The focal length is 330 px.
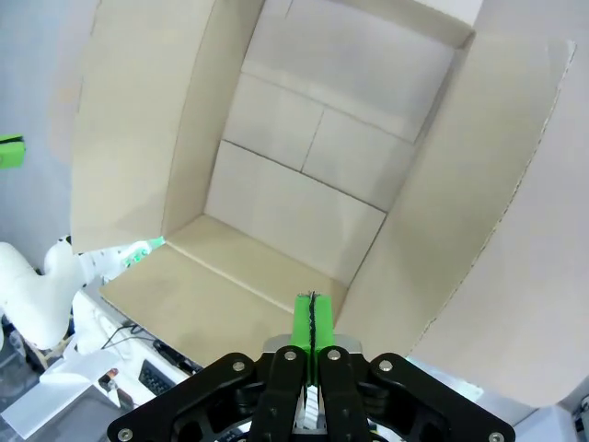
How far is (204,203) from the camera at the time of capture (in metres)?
0.50

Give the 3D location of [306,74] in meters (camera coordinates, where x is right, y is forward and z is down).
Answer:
(0.014, 0.383, -0.190)

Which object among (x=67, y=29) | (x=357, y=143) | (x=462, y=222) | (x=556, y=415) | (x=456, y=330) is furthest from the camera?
(x=556, y=415)

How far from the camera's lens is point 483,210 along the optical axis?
0.614ft

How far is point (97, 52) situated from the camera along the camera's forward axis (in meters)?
0.23

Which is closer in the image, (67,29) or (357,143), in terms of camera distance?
(357,143)

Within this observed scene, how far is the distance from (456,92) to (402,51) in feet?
0.40

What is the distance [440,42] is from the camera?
0.32 metres

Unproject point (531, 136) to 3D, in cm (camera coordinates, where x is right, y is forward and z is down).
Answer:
(13.5, 15.4, -5.3)

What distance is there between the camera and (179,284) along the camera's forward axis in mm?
373

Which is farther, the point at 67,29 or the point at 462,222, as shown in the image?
the point at 67,29

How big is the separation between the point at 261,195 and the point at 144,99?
0.21 metres

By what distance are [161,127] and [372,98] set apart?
9.55 inches

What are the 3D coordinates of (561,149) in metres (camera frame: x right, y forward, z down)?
(0.322, 0.306, -0.096)

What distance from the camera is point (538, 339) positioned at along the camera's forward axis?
393 mm

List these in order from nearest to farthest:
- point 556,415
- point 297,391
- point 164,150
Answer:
point 297,391
point 164,150
point 556,415

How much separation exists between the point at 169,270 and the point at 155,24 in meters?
0.28

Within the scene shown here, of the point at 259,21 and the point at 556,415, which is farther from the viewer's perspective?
the point at 556,415

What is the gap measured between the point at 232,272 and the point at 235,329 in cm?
9.3

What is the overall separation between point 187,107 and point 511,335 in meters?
0.53

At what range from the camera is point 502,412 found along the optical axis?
1.48 meters

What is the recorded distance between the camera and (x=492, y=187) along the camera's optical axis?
18.3cm

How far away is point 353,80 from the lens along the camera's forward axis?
367 mm
